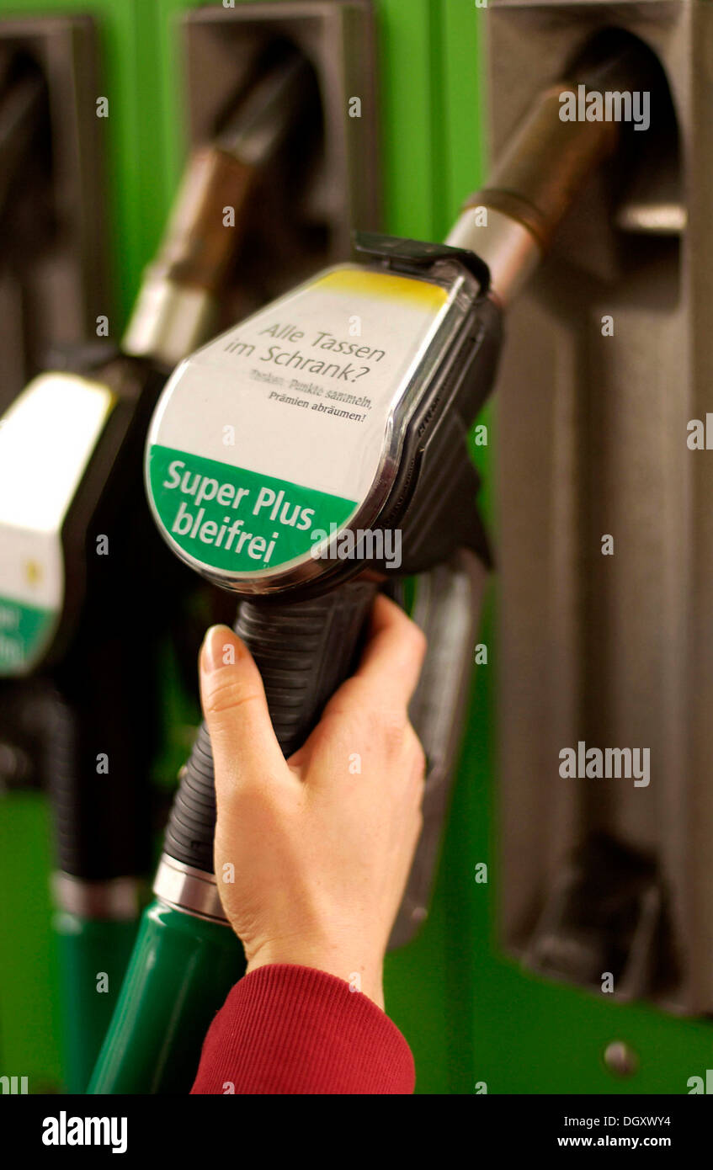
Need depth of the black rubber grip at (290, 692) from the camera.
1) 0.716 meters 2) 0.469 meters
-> 1
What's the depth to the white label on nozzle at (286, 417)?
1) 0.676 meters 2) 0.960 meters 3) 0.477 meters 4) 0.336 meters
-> 1
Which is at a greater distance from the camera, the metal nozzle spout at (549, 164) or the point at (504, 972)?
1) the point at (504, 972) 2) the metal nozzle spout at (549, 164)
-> 1
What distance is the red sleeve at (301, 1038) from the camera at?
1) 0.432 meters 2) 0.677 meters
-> 2
